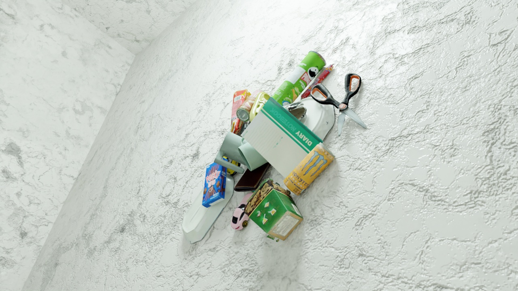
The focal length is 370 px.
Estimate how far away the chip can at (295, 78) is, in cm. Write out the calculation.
Opposite edges: (320, 54), (278, 102)
Physical size parallel to the image plane: about 20.7 cm
Apparent size = sqrt((320 - 278)^2 + (102 - 54)^2) = 64 px
Distance = focal length * physical size / apparent size = 370 * 20.7 / 64 = 119.7 cm
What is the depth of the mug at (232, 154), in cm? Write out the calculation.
Opposite edges: (241, 137), (227, 168)
Physical size parallel to the image plane: about 11.1 cm
Apparent size = sqrt((241 - 227)^2 + (168 - 137)^2) = 34 px
Distance = focal length * physical size / apparent size = 370 * 11.1 / 34 = 120.8 cm
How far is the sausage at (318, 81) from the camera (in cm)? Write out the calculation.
Opposite edges: (333, 64), (301, 98)
Physical size parallel to the image plane: about 15.1 cm
Apparent size = sqrt((333 - 301)^2 + (98 - 64)^2) = 47 px
Distance = focal length * physical size / apparent size = 370 * 15.1 / 47 = 118.9 cm
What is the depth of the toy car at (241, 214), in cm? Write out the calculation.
Opposite edges: (247, 193), (238, 230)
Physical size parallel to the image plane: about 11.3 cm
Apparent size = sqrt((247 - 238)^2 + (230 - 193)^2) = 38 px
Distance = focal length * physical size / apparent size = 370 * 11.3 / 38 = 110.0 cm
